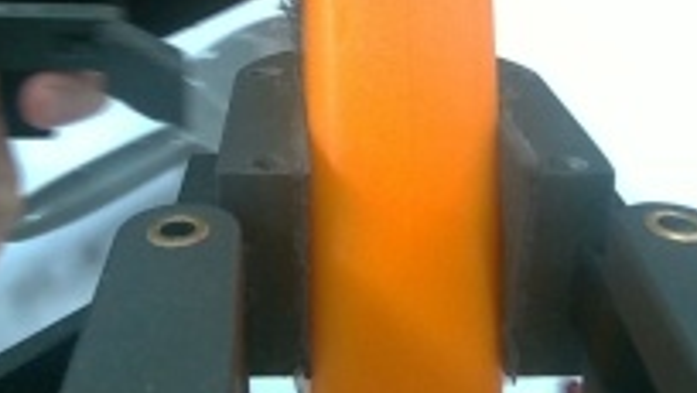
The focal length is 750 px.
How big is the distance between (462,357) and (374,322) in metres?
0.011

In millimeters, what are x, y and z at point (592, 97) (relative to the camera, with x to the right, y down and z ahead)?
(128, -53, 391)

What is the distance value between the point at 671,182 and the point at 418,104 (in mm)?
287

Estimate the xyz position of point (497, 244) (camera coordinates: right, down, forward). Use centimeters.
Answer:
(1.7, 0.5, 8.7)

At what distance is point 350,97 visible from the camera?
0.082 m

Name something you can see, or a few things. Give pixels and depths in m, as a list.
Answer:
- handle [398,138]: 0.082 m

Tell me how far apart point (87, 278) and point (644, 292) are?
34.2cm

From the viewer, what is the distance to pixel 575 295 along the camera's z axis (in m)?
0.084

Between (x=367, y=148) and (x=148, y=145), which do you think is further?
(x=148, y=145)

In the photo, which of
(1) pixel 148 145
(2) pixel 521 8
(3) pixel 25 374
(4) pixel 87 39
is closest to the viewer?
(3) pixel 25 374

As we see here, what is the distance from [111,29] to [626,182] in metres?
0.236

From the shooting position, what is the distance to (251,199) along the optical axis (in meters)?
0.076

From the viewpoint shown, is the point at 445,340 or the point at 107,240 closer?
the point at 445,340

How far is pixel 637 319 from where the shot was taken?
0.229ft

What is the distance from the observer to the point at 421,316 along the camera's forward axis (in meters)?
0.083

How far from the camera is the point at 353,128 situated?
0.082 meters

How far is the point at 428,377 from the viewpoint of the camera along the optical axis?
0.084m

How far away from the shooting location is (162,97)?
22.3 centimetres
